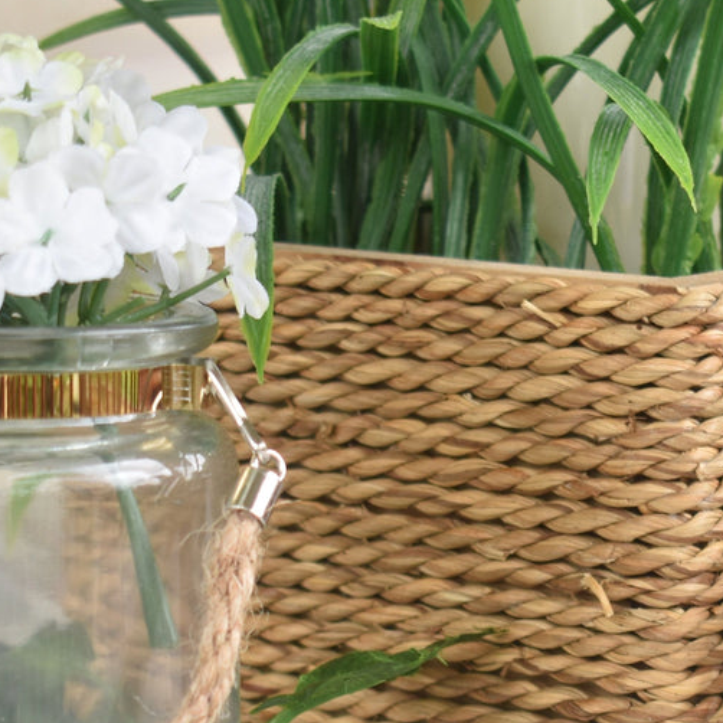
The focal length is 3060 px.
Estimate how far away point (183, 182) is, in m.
0.538
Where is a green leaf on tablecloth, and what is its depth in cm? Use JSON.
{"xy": [343, 686], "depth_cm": 60.4}
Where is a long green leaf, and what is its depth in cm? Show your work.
Location: (359, 95)
Opposite edges: (159, 95), (552, 162)
Size in pixels = √((552 − 159)² + (162 − 95)²) = 399 px
True size ≈ 7.8 cm
Distance from the camera = focal length × true size ÷ size in pixels = 3060 × 7.8 ÷ 399 = 59.8 cm
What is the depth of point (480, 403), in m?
0.625
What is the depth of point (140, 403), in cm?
55.0
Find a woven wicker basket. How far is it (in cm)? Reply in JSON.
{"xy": [709, 468], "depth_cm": 61.3}
